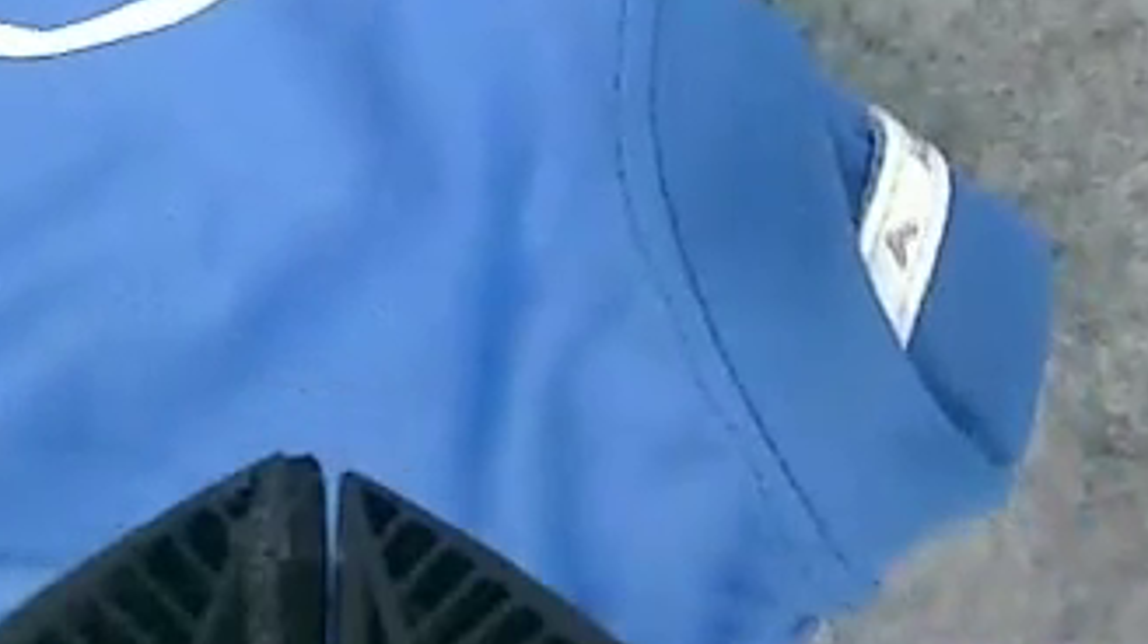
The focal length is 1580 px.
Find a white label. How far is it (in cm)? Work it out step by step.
Pixel: (901, 218)
Endpoints: (894, 333), (912, 134)
Span in pixels = √((912 − 894)² + (333 − 134)²) = 200 px
Physical span ≈ 2.6 cm
Depth = focal length × physical span / span in pixels = 1580 × 2.6 / 200 = 20.5 cm
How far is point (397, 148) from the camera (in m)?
0.206
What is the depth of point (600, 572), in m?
0.216
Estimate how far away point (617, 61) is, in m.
0.200
